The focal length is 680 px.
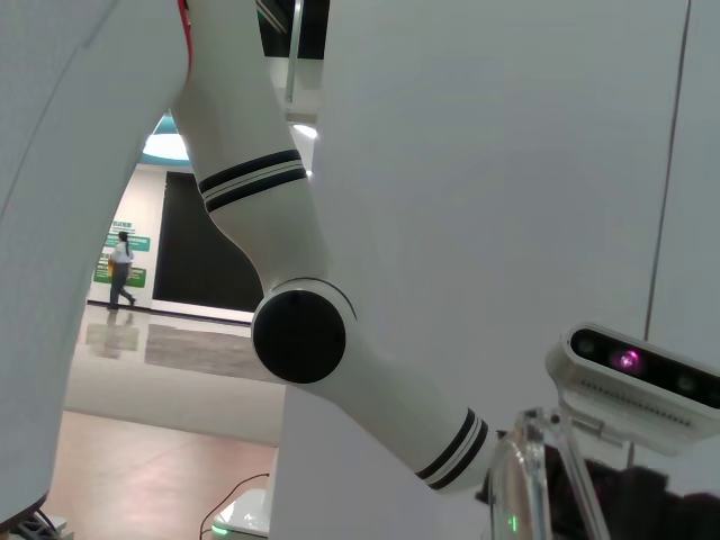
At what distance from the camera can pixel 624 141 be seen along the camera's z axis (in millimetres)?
697

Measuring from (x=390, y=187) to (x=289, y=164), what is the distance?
322 millimetres

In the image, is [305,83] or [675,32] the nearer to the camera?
[675,32]

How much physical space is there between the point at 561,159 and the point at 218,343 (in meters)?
3.889

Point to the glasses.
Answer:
[520,478]

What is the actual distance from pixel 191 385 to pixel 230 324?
1.240 m

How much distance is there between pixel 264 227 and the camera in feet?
1.414

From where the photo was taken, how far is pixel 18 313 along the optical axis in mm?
259

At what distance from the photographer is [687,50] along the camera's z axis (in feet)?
2.233

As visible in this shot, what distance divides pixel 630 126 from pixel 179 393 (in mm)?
3137

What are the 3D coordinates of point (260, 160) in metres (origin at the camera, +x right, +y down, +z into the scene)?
(-0.067, -0.070, 0.424)

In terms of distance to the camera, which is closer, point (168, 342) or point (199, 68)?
point (199, 68)

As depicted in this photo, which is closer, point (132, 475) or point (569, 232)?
point (569, 232)

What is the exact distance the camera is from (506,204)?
0.722 meters

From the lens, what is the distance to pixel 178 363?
391.7cm

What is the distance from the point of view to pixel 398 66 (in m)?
0.746

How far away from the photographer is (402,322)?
74.4cm

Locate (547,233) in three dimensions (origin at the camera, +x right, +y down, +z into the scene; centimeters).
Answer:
(18.7, -4.1, 71.4)
